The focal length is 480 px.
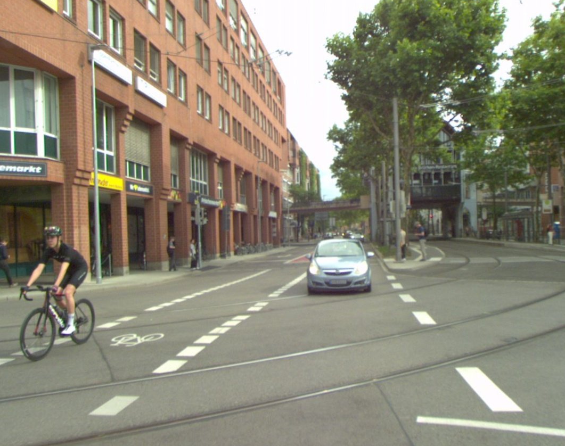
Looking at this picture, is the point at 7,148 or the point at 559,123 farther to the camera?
the point at 559,123

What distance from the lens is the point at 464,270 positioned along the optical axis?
19085 millimetres

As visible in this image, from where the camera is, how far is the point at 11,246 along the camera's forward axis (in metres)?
20.3

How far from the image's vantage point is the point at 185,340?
790 cm

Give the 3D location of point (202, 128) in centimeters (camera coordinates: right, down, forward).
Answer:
(-502, -592, 3101)

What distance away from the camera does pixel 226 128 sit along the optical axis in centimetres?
3669

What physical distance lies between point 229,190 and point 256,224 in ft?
38.5

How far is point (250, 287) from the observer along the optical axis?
1640cm

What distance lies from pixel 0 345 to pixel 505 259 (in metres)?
23.3

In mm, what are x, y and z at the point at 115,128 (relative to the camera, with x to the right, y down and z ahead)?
(-7228, -4081, 21607)

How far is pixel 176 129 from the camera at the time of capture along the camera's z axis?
26.8 m

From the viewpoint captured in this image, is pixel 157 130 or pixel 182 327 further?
pixel 157 130

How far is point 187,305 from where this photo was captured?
12.2 meters

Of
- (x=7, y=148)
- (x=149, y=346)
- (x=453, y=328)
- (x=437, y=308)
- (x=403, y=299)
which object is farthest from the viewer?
(x=7, y=148)

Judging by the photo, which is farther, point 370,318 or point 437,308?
point 437,308

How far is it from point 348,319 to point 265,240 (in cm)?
4343

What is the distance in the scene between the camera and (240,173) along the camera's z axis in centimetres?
4198

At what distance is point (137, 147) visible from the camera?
23683 millimetres

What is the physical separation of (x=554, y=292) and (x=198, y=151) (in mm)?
24851

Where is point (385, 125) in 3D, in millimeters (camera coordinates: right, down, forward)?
(7258, -6768, 33739)

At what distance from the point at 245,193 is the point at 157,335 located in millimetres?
37047

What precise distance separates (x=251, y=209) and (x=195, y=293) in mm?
30523

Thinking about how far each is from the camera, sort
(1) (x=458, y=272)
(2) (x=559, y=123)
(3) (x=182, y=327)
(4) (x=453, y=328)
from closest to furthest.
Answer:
(4) (x=453, y=328)
(3) (x=182, y=327)
(1) (x=458, y=272)
(2) (x=559, y=123)
